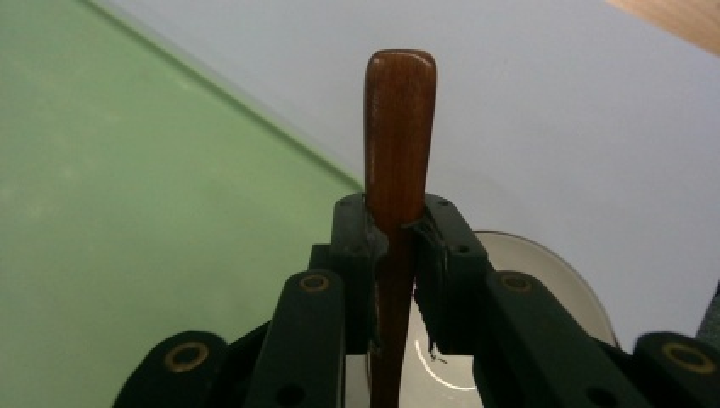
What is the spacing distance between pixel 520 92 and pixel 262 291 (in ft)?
0.76

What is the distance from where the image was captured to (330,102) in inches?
10.58

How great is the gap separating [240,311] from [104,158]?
14.5cm

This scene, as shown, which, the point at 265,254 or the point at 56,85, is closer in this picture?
the point at 265,254

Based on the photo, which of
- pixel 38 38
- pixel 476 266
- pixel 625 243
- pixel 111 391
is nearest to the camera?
pixel 476 266

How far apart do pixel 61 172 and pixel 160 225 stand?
0.08 meters

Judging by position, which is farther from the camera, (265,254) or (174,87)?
(174,87)

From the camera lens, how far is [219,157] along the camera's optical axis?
25.7 cm

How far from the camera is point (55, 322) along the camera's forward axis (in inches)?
9.28

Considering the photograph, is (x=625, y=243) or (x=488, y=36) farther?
(x=488, y=36)

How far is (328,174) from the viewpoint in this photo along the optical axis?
0.834 ft

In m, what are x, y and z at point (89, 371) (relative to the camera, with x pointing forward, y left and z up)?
(0.230, 0.170, -0.105)

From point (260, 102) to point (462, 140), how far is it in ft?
0.49

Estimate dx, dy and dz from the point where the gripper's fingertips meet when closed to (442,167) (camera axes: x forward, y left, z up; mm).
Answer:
(148, -50, 32)

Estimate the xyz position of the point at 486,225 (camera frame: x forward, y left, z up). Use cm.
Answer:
(25.2, -8.7, -1.5)

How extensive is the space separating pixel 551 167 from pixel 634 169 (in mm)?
60

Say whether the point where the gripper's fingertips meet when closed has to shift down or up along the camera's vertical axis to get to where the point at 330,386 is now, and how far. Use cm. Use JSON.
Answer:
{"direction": "down", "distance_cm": 1.7}

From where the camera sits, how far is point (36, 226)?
0.25 meters

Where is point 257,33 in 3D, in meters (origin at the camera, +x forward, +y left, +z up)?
(0.279, 0.077, 0.129)

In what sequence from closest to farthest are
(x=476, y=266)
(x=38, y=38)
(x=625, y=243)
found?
(x=476, y=266) < (x=625, y=243) < (x=38, y=38)

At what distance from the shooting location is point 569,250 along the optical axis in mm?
251

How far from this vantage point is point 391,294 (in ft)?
0.33

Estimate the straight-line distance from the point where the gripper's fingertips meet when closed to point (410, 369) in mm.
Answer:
146

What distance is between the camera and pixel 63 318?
0.775 ft

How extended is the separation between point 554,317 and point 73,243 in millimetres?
290

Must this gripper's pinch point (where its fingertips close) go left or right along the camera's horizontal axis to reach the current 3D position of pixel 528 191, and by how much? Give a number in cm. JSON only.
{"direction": "right", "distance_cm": 11.0}

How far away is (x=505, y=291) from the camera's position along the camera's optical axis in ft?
0.23
